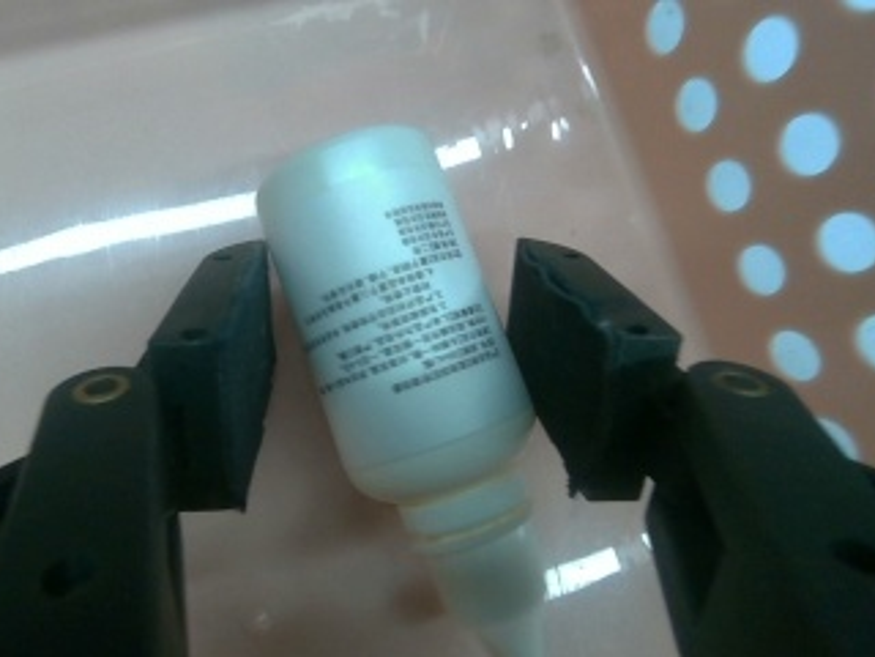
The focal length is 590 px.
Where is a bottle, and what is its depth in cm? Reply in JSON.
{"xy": [406, 349], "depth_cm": 7.7}
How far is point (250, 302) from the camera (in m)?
0.082
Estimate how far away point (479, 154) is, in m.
0.118
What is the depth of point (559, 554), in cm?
10.9
